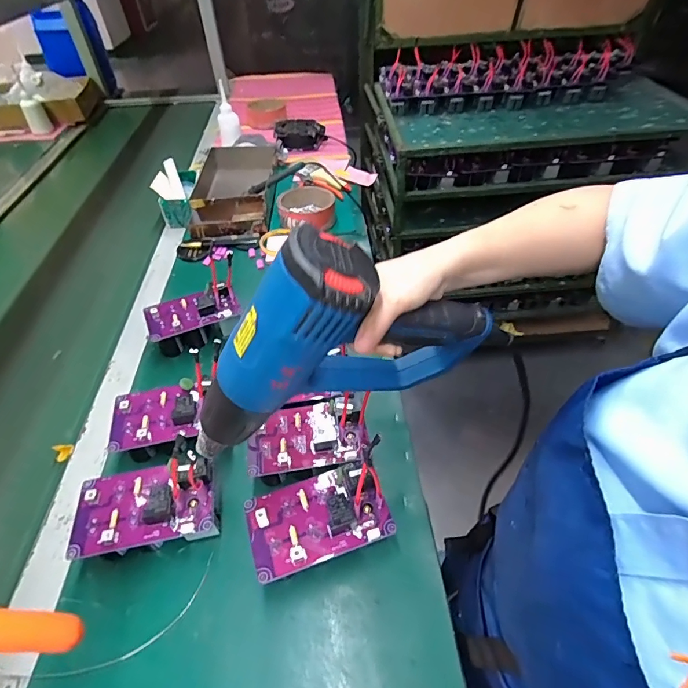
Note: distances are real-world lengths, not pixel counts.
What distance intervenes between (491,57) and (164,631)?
1609 mm

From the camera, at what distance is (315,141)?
3.886 ft

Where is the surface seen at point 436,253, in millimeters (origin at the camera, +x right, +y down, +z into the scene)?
(74, -73, 341)

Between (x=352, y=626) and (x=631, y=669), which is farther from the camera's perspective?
(x=352, y=626)

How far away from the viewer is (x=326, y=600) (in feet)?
1.400

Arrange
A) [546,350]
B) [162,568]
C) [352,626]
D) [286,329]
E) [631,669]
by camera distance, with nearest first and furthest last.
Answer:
[631,669] → [286,329] → [352,626] → [162,568] → [546,350]

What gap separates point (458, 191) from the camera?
1.137 meters

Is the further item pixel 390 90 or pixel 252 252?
pixel 390 90

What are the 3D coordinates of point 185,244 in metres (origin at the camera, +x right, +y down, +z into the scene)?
(-0.316, -0.198, 0.850)

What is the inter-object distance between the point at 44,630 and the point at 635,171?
148.8cm

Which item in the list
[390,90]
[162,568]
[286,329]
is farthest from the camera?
[390,90]

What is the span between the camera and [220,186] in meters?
1.028

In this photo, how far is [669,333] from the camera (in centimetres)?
25.6

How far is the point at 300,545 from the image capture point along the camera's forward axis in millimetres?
411

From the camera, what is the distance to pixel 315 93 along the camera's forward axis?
1513mm

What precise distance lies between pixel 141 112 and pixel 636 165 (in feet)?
5.193

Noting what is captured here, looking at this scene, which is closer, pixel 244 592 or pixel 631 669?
pixel 631 669

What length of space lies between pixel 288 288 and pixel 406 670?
363 millimetres

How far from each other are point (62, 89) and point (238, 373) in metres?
1.474

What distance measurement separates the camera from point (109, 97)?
1.489m

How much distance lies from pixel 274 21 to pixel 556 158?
1.930 meters

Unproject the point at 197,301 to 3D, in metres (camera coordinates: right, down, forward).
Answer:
(-0.230, -0.067, 0.669)

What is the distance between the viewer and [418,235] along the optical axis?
3.885ft
